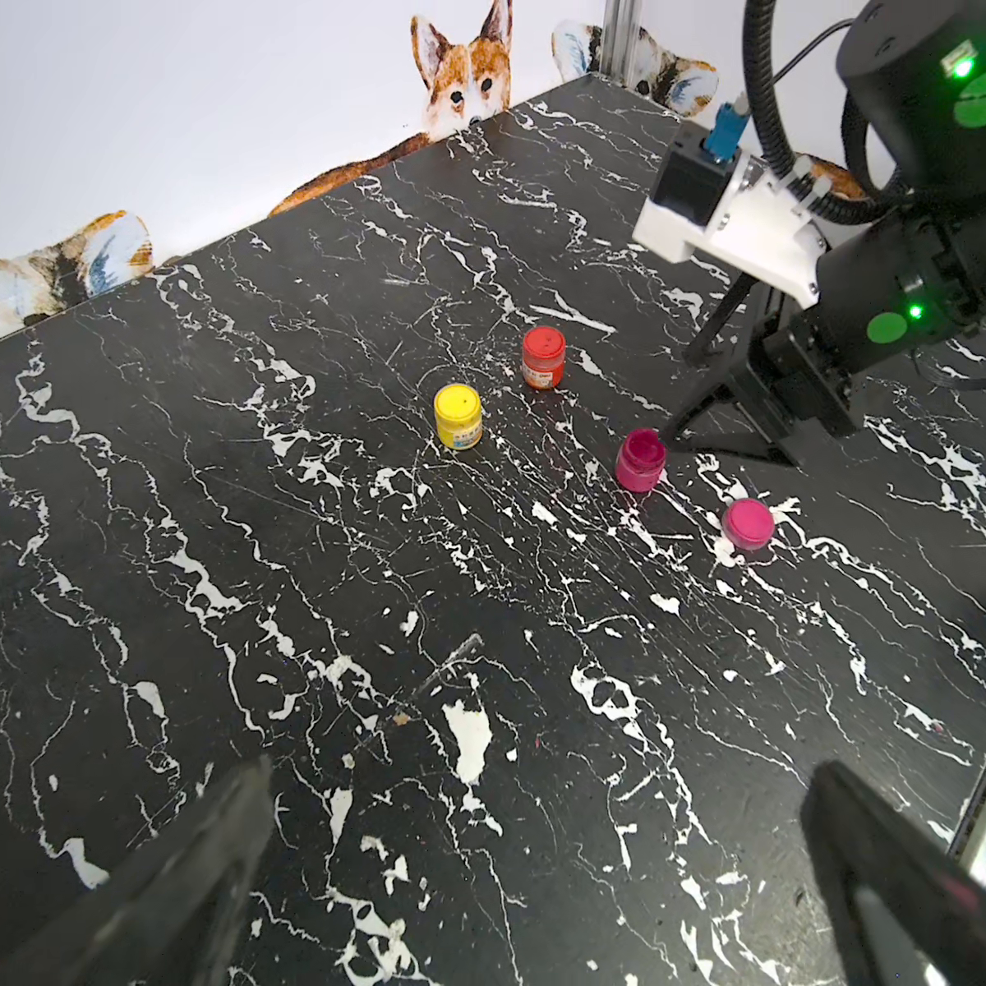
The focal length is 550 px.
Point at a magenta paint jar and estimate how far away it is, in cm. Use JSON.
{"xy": [638, 467], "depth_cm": 38.3}
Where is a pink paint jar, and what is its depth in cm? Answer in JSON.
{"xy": [748, 518], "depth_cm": 38.4}
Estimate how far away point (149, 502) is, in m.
0.375
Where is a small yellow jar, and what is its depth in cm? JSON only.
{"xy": [458, 405], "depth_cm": 39.1}
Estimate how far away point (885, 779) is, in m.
0.314
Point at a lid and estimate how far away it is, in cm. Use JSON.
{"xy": [545, 343], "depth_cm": 42.5}
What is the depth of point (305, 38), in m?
0.520
